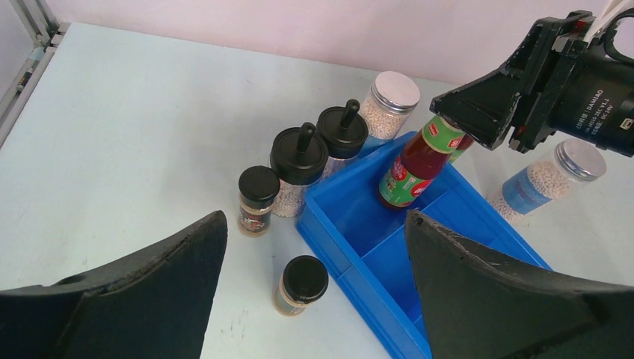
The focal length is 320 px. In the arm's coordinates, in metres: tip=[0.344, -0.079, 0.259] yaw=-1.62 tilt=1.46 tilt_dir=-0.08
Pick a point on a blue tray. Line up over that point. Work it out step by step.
Blue tray: pixel (351, 229)
Spot straight below the gripper: (265, 316)
Gap right in the picture: about 0.104 m
Gap up in the picture: about 0.110 m
Picture right, in the arm's axes = (cos(yaw), sin(yaw)) = (cos(-1.62), sin(-1.62)) = (-0.049, -0.999)
Picture up, in the arm's axes = (-sin(yaw), cos(yaw)) = (0.999, -0.049)
Move = gap right * picture right + gap up * picture up = 0.104 * (-0.049, -0.999) + 0.110 * (0.999, -0.049) = (0.105, -0.109) m
New position = tip + move = (0.344, -0.079) + (0.105, -0.109) = (0.449, -0.188) m
Distance to move = sqrt(0.105^2 + (-0.109)^2) = 0.151 m
Lined up before the move (within 0.02 m)? 0.151 >= 0.02, so no
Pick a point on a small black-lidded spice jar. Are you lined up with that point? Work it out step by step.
Small black-lidded spice jar: pixel (258, 182)
Spot straight below the gripper: (265, 316)
Gap right in the picture: about -0.025 m
Gap up in the picture: about 0.105 m
Picture right, in the arm's axes = (cos(yaw), sin(yaw)) = (cos(-1.62), sin(-1.62)) = (-0.049, -0.999)
Picture up, in the arm's axes = (-sin(yaw), cos(yaw)) = (0.999, -0.049)
Move = gap right * picture right + gap up * picture up = -0.025 * (-0.049, -0.999) + 0.105 * (0.999, -0.049) = (0.106, 0.020) m
New position = tip + move = (0.344, -0.079) + (0.106, 0.020) = (0.450, -0.059) m
Distance to move = sqrt(0.106^2 + 0.020^2) = 0.108 m
Lined up (within 0.02 m)? 0.108 >= 0.02, so no
